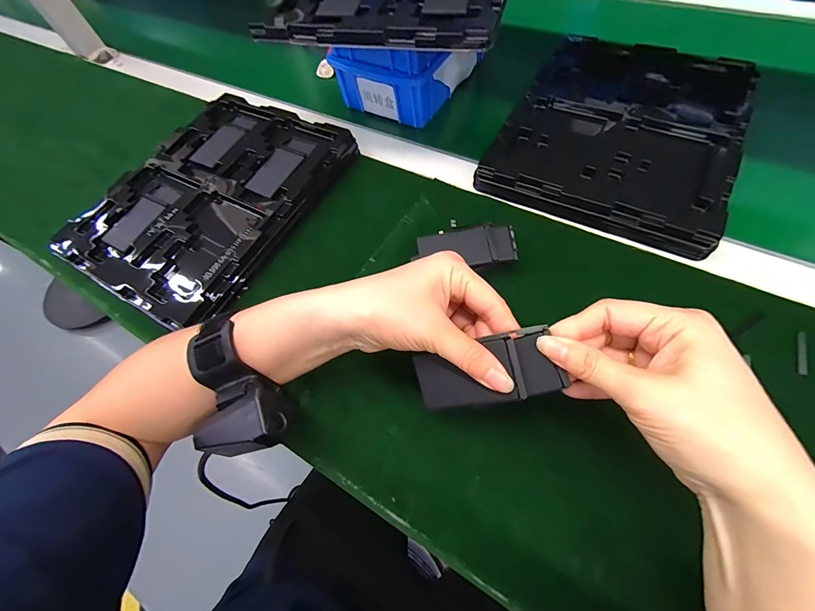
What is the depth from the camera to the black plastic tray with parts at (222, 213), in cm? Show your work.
Opposite edges: (284, 109), (124, 301)
Real size across the view ≈ 27.1 cm
Apparent size = √((284 − 124)² + (301 − 109)²) = 250 px
Focal length ≈ 340 px
Distance from the camera = focal length × real size ÷ apparent size = 340 × 27.1 ÷ 250 = 36.9 cm
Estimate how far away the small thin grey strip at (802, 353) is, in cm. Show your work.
Opposite edges: (802, 331), (803, 375)
Real size across the view ≈ 3.3 cm
Apparent size = √((803 − 802)² + (375 − 331)²) = 44 px
Distance from the camera = focal length × real size ÷ apparent size = 340 × 3.3 ÷ 44 = 25.5 cm
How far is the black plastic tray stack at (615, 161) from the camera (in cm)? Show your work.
Opposite edges: (480, 159), (723, 233)
Real size across the view ≈ 26.5 cm
Apparent size = √((723 − 480)² + (233 − 159)²) = 254 px
Distance from the camera = focal length × real size ÷ apparent size = 340 × 26.5 ÷ 254 = 35.5 cm
